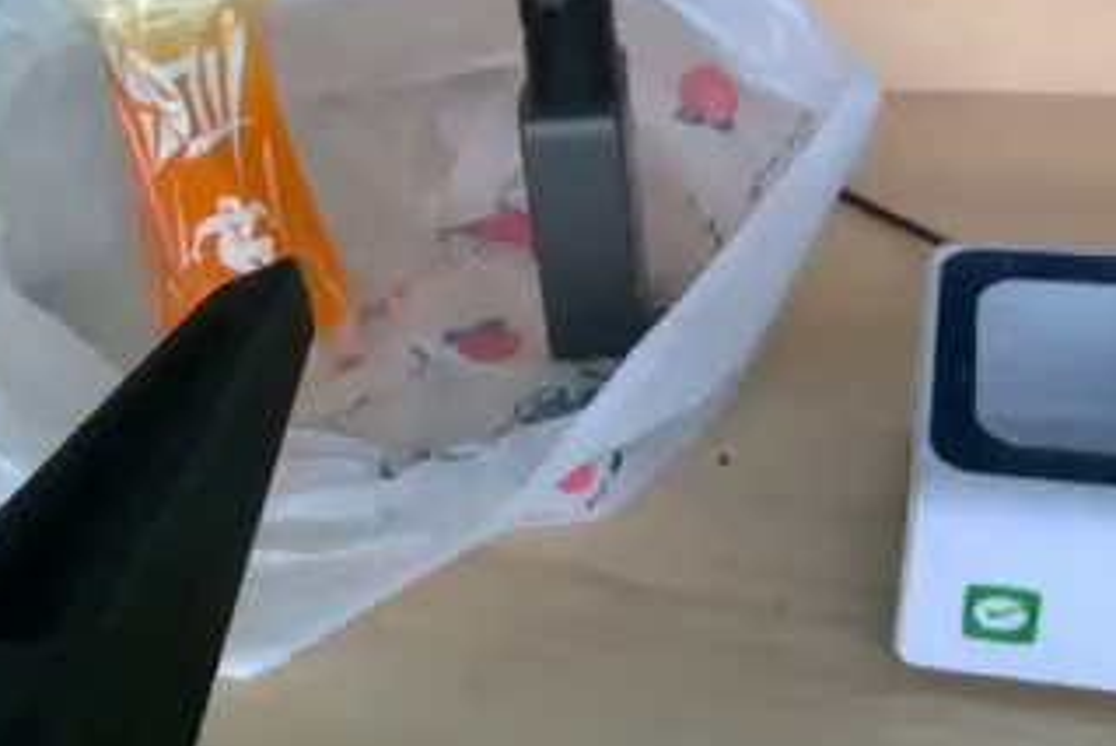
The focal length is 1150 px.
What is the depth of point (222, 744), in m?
0.304
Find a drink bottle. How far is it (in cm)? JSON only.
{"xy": [190, 96], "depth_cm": 36.2}
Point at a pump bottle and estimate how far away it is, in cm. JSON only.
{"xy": [578, 183], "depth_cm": 39.6}
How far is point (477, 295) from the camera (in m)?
0.475
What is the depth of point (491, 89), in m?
0.543
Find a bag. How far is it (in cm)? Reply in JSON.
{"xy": [19, 96], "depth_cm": 39.2}
